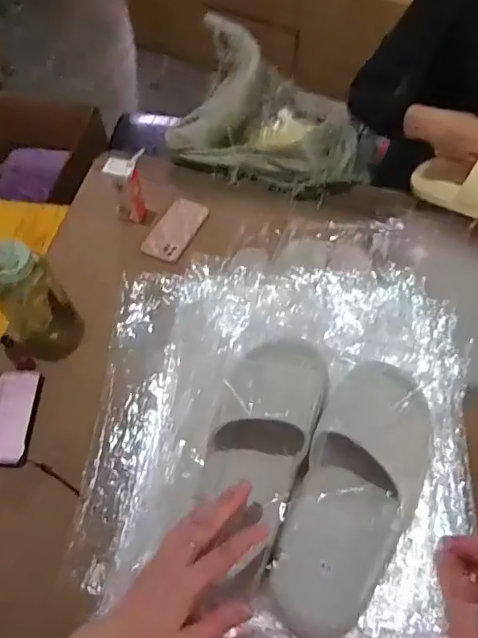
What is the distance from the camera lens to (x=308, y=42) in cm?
239.3

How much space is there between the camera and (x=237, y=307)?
0.637 m

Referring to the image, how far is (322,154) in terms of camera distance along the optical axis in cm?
114.3

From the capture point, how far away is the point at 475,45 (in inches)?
42.72

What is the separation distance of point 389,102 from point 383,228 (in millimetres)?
353

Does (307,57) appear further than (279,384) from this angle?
Yes

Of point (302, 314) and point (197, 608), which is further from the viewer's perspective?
point (302, 314)

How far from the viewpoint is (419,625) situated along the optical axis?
44.7cm

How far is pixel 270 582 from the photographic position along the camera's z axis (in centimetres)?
47.4

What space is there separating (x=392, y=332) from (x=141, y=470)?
0.330 meters

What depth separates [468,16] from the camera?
1050mm

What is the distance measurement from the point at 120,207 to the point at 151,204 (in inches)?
2.61

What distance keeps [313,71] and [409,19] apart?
147.7 centimetres

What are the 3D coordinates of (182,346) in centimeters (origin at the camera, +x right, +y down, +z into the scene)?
(-6.6, 3.3, 60.4)

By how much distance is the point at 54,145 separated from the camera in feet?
6.359

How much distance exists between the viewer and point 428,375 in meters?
0.584

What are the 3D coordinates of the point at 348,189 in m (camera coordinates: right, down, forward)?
(0.255, -0.302, 1.198)

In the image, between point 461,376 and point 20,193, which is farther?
point 20,193

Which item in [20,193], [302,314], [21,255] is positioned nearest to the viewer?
[302,314]

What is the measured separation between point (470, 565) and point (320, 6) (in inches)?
99.05

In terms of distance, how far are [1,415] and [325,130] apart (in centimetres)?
91.4

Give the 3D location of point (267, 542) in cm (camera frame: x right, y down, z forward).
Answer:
(2.7, 21.3, 48.4)

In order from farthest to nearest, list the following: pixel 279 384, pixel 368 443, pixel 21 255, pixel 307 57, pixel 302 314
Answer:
pixel 307 57, pixel 21 255, pixel 302 314, pixel 279 384, pixel 368 443
